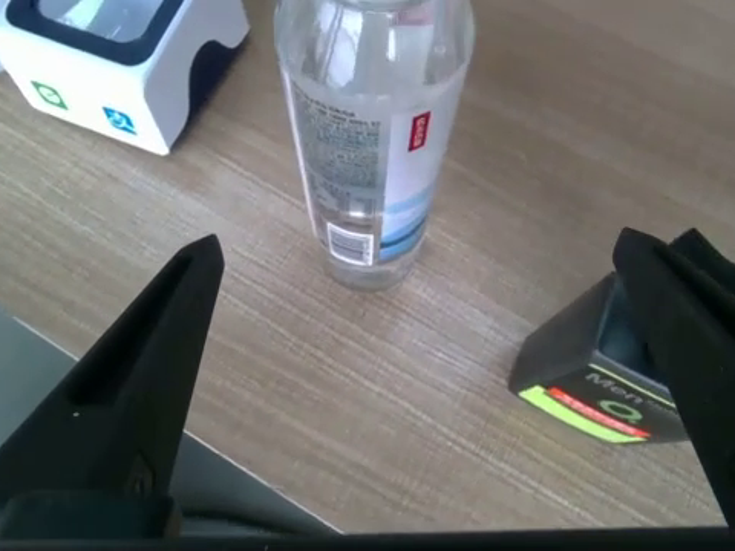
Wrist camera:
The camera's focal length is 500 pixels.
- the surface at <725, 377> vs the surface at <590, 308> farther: The surface at <590, 308>.
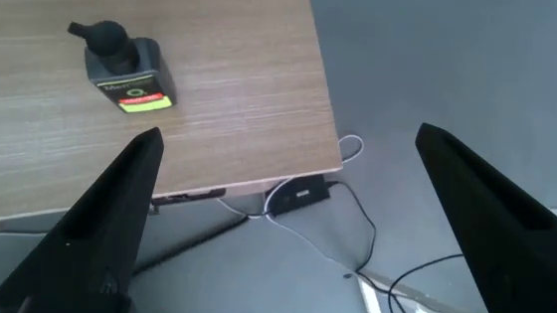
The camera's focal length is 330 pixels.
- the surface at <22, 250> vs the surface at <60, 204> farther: The surface at <22, 250>.
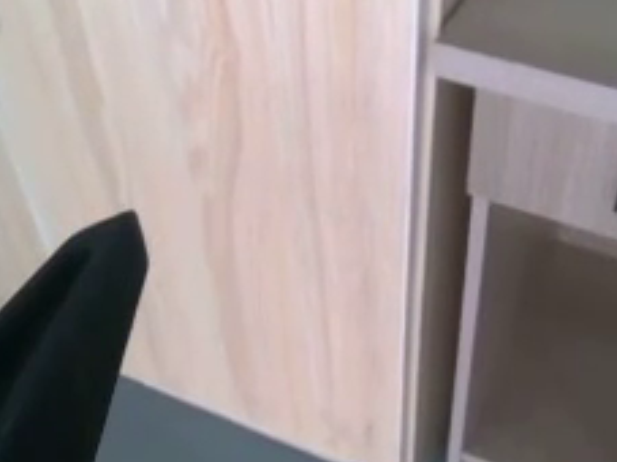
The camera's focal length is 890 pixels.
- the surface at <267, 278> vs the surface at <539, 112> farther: The surface at <267, 278>.
